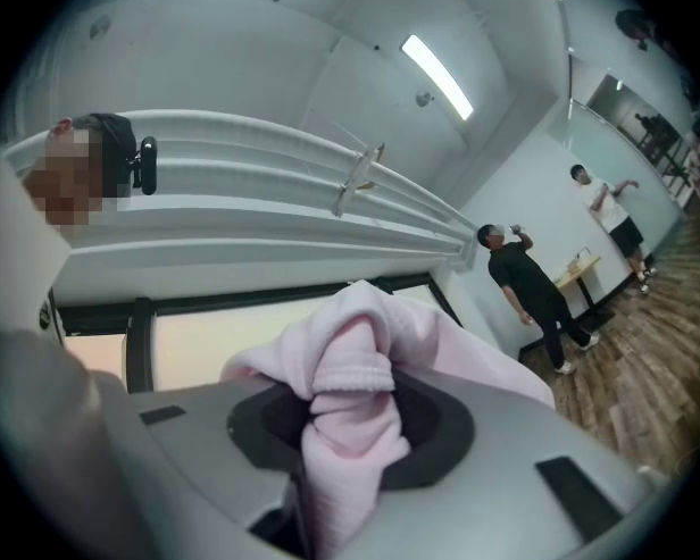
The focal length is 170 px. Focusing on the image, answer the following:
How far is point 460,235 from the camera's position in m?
2.124

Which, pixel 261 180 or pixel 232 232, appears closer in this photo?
pixel 261 180

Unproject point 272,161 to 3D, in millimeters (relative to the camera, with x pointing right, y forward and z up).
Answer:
(-634, 1152, 961)

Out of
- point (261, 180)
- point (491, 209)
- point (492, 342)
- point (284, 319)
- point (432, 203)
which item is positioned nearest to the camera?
point (261, 180)

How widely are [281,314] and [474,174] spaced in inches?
133.82

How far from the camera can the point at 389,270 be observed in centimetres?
151.8

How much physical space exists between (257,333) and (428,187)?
3511 millimetres

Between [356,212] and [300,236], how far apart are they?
1.224 ft

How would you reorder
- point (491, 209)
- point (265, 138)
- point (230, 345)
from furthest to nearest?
point (491, 209)
point (230, 345)
point (265, 138)

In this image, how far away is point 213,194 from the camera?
56.0 centimetres

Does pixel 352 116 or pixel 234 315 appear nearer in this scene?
pixel 234 315

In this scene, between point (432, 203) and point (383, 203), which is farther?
point (432, 203)

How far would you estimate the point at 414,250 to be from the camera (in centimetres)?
174.6

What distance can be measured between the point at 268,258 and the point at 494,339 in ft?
7.424

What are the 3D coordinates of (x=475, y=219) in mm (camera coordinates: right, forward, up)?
(2061, 2354, 975)

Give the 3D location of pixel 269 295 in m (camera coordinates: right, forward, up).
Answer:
(-0.493, 0.995, -0.100)

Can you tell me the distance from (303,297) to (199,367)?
2.414 feet

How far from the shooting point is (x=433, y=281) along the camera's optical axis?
2042 mm

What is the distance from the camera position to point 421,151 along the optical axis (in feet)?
6.896

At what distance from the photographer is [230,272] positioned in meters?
0.723

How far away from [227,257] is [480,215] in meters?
3.250

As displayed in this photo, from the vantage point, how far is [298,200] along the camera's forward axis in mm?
782

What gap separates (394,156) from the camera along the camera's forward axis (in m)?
2.050
